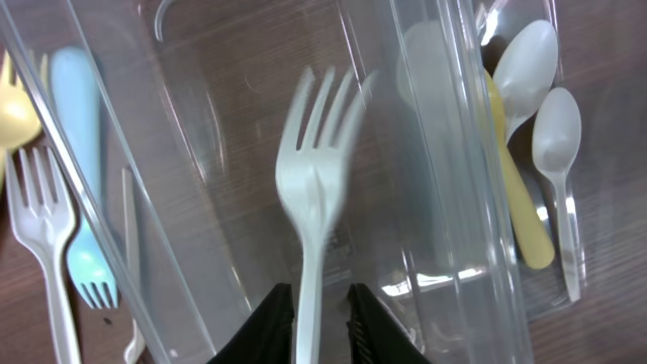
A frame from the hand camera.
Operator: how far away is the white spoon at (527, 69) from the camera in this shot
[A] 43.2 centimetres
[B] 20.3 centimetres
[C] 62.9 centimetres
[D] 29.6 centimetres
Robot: [B] 20.3 centimetres
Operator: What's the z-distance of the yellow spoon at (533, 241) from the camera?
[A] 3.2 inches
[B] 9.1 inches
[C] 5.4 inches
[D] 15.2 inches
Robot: [B] 9.1 inches
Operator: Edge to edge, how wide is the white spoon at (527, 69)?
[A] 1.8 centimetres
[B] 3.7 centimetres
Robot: [B] 3.7 centimetres
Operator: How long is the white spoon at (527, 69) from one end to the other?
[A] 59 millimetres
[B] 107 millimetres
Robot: [A] 59 millimetres
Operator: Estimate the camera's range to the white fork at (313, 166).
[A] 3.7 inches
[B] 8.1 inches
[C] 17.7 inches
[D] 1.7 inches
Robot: [B] 8.1 inches
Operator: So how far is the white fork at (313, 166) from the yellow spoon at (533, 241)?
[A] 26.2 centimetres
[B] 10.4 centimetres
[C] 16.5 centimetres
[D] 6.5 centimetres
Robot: [C] 16.5 centimetres
